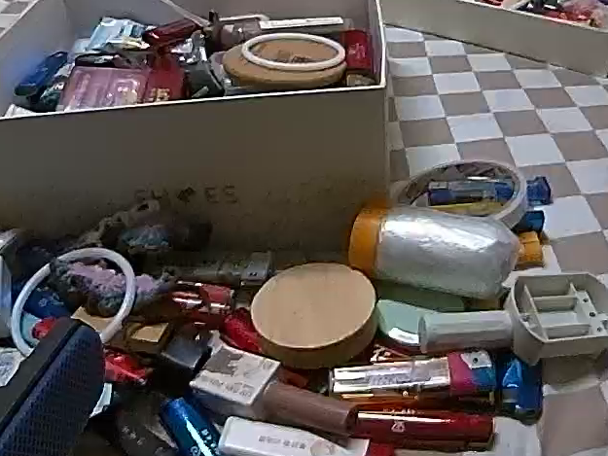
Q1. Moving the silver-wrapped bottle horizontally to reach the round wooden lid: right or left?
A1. Left.

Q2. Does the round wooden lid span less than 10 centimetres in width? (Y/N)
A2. Y.

